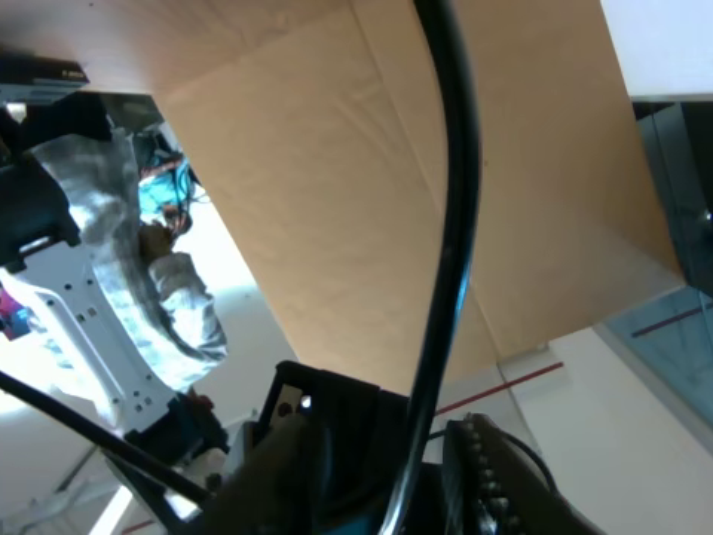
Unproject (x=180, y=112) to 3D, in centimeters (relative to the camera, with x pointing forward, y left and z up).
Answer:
(94.0, 33.4, 29.6)

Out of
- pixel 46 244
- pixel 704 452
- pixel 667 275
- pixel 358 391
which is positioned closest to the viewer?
pixel 358 391

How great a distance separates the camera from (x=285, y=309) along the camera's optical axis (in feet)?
3.42

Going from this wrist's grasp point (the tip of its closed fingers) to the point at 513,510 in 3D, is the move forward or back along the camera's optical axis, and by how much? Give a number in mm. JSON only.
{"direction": "back", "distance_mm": 36}

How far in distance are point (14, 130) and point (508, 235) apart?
0.79 m

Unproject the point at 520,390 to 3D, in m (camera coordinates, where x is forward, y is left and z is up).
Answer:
(3.066, -1.067, -0.795)

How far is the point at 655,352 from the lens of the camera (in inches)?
67.46

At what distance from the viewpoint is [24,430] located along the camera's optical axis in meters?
3.47

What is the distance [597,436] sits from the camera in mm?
2116

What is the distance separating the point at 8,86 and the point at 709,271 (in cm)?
118.4

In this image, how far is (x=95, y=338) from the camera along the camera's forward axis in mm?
445

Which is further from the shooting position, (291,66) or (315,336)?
(315,336)

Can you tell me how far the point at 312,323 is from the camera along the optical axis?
41.20 inches

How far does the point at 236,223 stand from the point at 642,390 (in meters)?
1.42

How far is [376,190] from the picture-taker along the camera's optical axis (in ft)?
3.13

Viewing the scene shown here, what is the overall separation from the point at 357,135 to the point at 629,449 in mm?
1693

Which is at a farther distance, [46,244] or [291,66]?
[291,66]

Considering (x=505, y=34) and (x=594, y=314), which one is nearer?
(x=505, y=34)

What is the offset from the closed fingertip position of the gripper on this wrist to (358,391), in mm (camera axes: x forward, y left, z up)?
(111, 4, -19)

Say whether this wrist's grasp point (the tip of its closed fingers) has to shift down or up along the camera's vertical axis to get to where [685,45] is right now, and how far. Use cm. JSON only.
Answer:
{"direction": "up", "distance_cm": 35.3}

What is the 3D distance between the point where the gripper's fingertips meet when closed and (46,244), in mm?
422

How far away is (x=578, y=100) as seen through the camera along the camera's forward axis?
34.58 inches

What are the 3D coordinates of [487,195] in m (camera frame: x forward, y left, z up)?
(0.937, -0.260, 0.142)

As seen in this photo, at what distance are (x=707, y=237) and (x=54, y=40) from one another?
110.7 cm

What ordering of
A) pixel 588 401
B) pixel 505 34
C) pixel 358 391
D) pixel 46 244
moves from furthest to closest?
pixel 588 401, pixel 505 34, pixel 46 244, pixel 358 391

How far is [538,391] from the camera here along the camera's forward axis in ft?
9.46

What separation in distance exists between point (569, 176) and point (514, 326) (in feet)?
1.07
